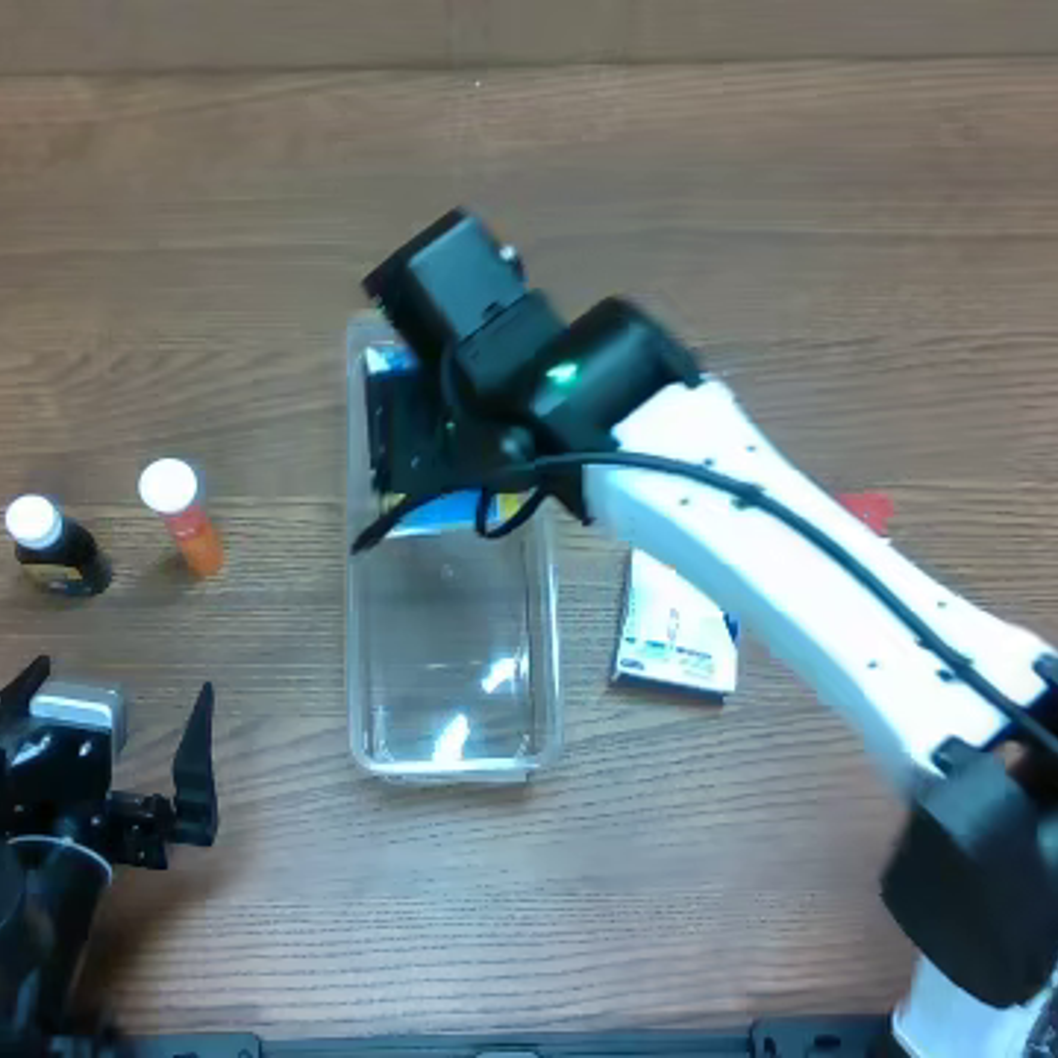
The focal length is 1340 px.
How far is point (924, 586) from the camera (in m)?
0.473
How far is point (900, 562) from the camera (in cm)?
47.9
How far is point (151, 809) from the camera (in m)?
0.690
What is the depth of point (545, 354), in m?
0.554
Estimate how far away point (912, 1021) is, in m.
0.654
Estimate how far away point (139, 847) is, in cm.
71.8
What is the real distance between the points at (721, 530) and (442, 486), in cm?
24.2
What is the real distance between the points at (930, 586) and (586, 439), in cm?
13.8
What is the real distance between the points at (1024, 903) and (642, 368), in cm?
23.9
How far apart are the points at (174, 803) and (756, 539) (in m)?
0.371
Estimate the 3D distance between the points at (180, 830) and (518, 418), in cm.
33.0
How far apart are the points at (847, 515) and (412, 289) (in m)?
0.224
